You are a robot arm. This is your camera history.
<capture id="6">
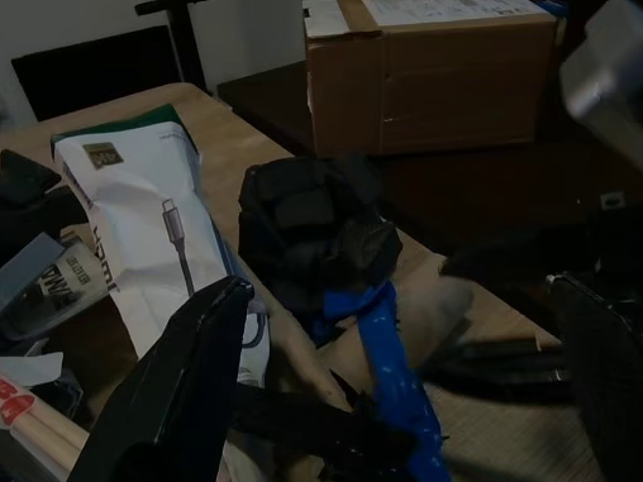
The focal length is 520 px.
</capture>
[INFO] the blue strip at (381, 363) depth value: 21 centimeters
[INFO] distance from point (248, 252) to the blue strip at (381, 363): 11 centimeters
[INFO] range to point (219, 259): 23 centimeters
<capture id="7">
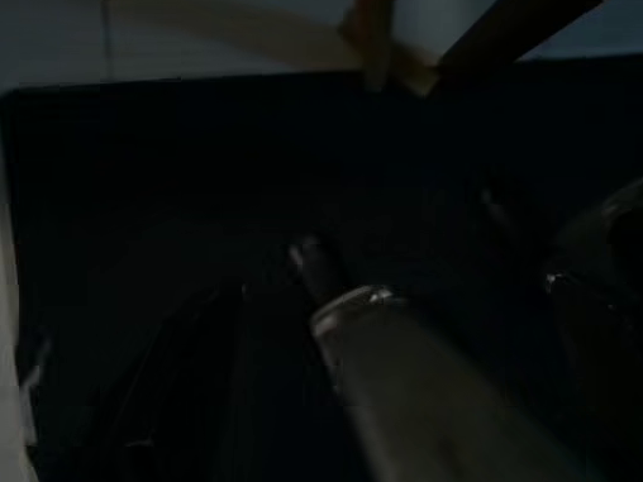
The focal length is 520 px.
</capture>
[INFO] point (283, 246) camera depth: 65 centimeters
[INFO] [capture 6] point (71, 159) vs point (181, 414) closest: point (181, 414)
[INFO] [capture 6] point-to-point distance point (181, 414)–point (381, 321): 17 centimeters
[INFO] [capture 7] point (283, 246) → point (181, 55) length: 27 centimeters
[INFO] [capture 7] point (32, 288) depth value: 64 centimeters
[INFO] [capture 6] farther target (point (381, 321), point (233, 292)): point (381, 321)
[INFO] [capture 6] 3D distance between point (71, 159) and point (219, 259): 8 centimeters
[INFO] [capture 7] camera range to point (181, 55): 63 centimeters
